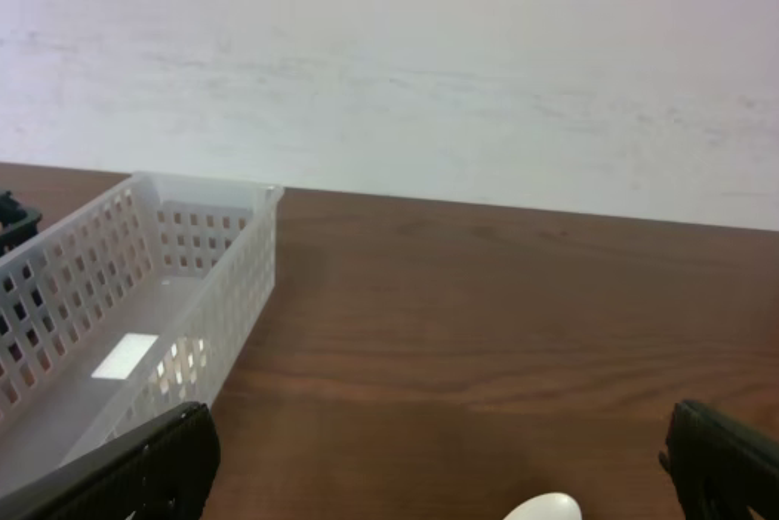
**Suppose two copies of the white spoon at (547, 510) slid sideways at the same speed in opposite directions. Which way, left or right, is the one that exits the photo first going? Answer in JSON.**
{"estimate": "right"}

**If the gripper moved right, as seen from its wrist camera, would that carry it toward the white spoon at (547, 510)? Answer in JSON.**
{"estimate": "yes"}

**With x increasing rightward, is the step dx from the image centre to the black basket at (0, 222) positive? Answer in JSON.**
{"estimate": "no"}

